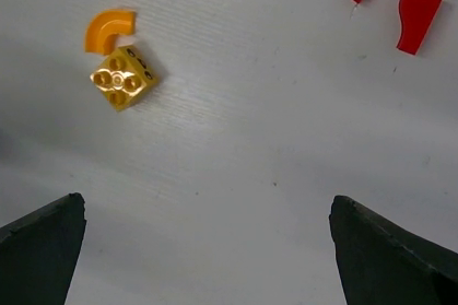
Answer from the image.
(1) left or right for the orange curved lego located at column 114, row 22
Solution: left
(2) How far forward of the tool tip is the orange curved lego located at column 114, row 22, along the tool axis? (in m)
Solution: 0.168 m
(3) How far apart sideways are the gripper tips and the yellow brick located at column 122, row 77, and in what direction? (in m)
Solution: left by 0.060 m
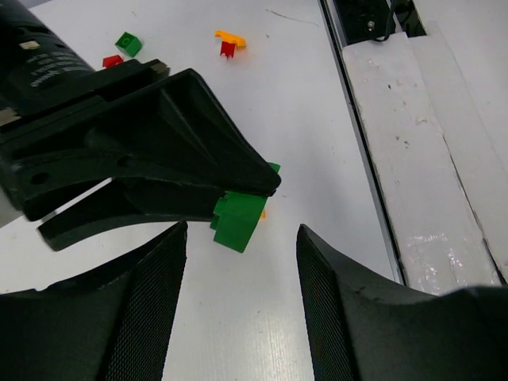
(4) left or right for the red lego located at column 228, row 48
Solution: left
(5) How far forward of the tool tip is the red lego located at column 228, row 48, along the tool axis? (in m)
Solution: 0.409 m
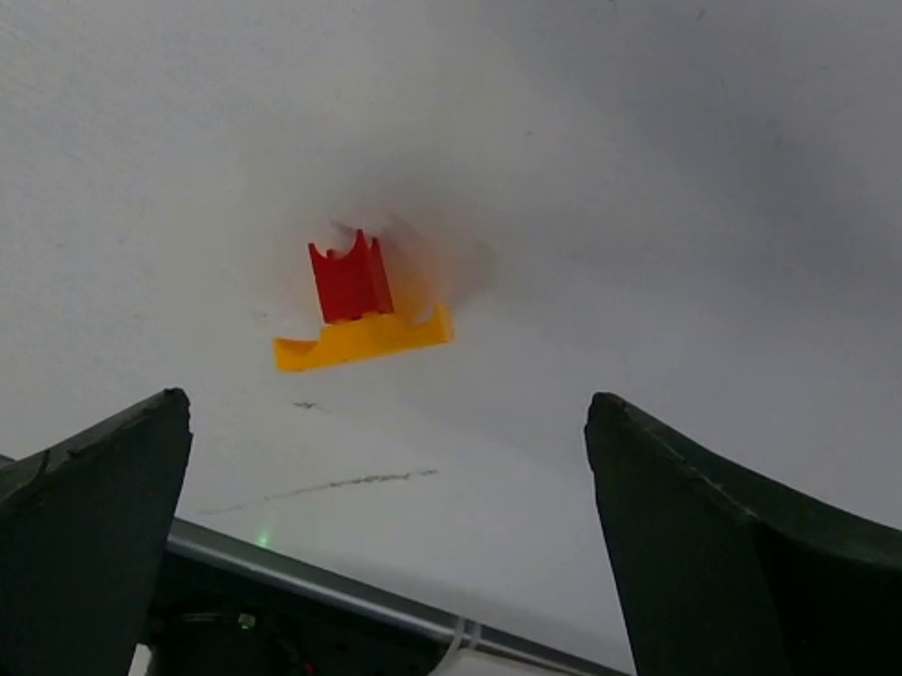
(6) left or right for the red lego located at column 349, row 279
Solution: left
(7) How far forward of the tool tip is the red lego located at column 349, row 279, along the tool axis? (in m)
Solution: 0.051 m
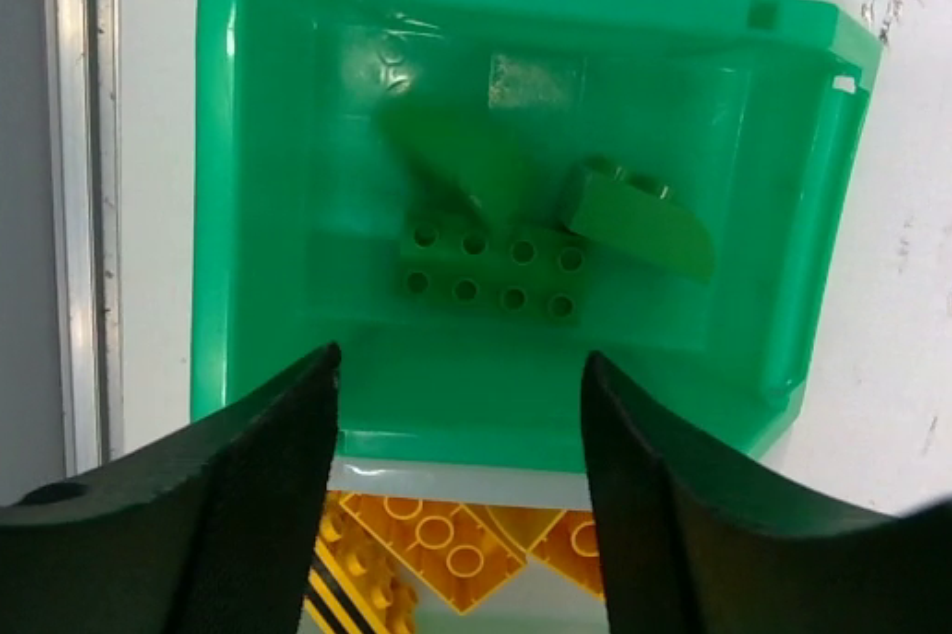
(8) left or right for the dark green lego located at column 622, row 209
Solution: right
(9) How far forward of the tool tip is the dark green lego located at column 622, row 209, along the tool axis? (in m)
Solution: 0.073 m
